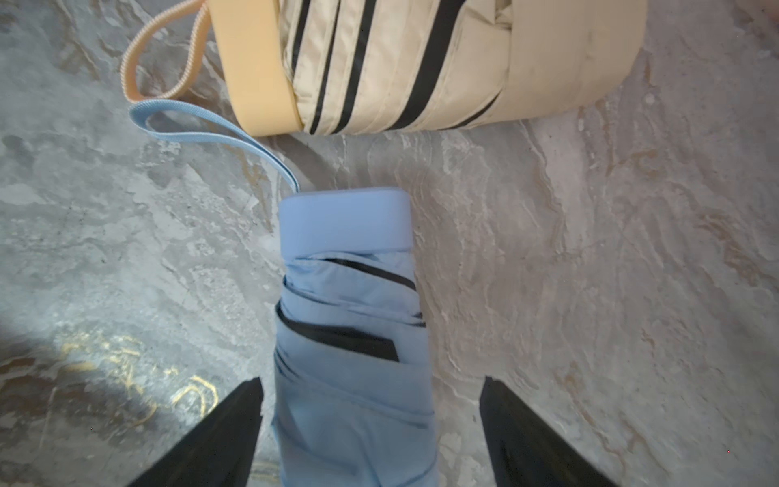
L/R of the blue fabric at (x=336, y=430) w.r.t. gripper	left
